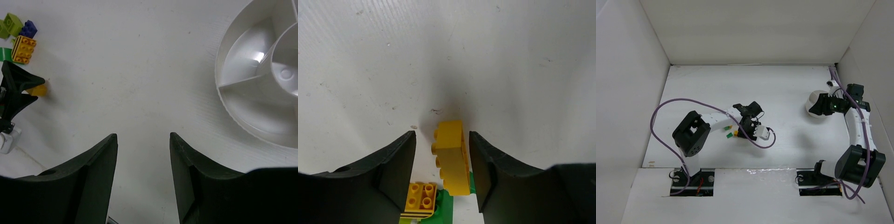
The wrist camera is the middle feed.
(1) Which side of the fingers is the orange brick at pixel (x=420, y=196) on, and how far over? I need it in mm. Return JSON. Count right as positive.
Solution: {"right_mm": -25}
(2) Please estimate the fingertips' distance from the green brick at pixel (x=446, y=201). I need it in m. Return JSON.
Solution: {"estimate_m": 0.102}
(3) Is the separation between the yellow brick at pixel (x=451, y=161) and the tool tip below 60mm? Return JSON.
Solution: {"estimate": true}
